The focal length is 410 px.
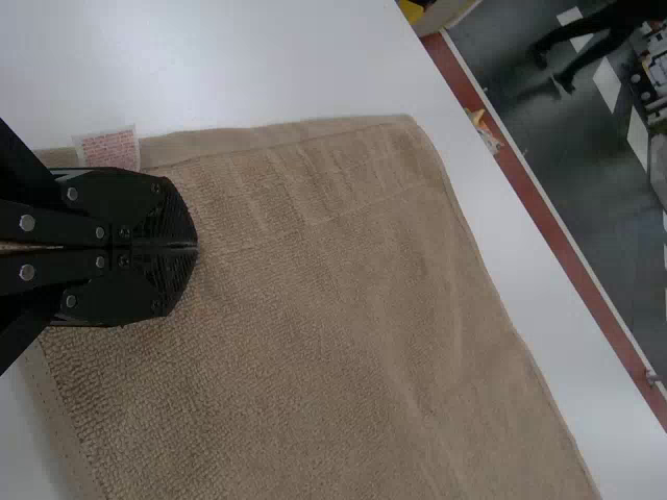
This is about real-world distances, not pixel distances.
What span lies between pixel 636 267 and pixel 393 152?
429.6 cm

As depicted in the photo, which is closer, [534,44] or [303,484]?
[303,484]

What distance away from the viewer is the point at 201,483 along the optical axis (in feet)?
0.578

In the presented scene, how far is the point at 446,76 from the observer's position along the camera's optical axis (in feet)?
8.104

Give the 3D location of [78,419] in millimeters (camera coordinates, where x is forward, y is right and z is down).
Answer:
(158, -99, 68)

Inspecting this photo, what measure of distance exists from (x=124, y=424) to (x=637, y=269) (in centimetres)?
451.7

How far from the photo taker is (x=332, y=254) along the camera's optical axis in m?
0.265

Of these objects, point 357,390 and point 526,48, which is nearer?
point 357,390

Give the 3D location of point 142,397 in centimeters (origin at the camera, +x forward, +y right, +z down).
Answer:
(17.4, -8.1, 6.5)

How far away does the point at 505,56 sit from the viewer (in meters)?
3.345

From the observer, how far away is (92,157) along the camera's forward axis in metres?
0.192

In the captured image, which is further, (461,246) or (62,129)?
(461,246)

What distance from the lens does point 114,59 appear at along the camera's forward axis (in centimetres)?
21.6

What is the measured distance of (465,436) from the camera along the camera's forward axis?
28.7 centimetres

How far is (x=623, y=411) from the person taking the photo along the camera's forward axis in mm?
464

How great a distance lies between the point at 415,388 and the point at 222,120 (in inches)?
8.34

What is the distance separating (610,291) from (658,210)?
2.997 m

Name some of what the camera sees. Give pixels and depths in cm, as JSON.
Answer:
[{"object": "care label", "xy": [107, 147], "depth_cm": 19.7}]
